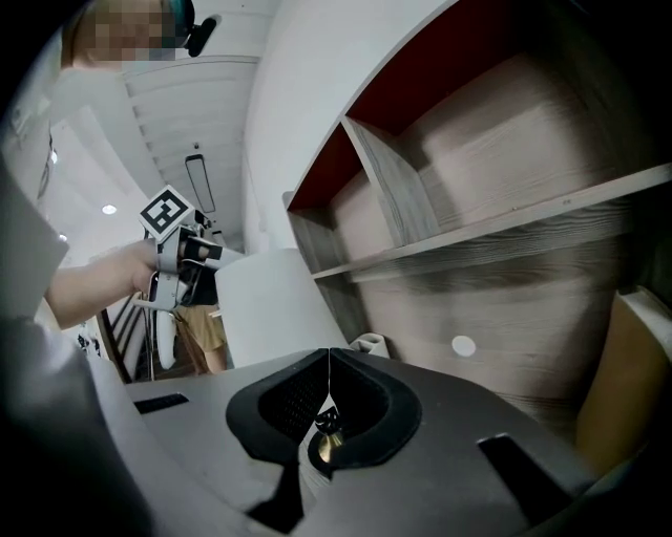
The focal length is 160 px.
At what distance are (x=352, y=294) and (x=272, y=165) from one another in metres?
0.89

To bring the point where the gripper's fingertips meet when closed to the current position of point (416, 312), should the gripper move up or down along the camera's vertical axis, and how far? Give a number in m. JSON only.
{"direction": "down", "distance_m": 0.045}

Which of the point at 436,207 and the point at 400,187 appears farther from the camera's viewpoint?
the point at 436,207

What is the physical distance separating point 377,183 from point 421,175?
0.13 metres

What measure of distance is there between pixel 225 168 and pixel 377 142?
248.2 cm

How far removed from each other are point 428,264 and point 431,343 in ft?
0.61

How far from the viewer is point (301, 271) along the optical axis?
173 millimetres

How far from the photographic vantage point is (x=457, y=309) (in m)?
0.25

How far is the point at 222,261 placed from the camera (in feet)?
0.64

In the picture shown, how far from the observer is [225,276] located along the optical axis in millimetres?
145

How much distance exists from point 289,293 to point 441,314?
29.3 cm

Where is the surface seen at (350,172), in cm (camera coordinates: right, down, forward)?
(3.3, -23.1, 34.6)

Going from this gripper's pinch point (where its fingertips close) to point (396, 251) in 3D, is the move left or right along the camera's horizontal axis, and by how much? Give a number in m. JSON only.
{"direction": "right", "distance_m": 0.079}

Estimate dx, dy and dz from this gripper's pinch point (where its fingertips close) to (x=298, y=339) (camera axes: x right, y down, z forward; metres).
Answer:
(-0.027, 0.011, 0.028)

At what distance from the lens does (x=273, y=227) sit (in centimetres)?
109.6

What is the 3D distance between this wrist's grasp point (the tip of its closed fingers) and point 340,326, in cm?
37.9

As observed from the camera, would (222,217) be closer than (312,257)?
No

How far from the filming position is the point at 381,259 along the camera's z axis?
205 mm

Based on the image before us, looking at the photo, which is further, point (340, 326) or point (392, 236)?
point (340, 326)

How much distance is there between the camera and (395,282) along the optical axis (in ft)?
1.16

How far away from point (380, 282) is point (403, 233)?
0.23m

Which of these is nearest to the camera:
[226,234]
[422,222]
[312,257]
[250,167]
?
[422,222]

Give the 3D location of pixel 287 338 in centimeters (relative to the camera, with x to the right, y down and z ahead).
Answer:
(-4.4, 6.3, 13.2)

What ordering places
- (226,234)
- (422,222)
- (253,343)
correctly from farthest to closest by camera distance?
(226,234) > (422,222) > (253,343)

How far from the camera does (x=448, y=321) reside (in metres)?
0.26

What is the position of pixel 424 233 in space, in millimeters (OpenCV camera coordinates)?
(128, -51, 209)

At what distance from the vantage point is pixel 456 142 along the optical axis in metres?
0.17
